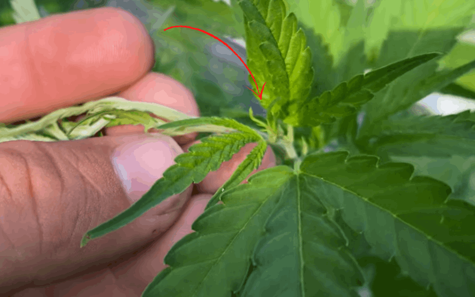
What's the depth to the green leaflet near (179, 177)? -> 2.9 inches
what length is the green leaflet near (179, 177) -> 1.3 inches
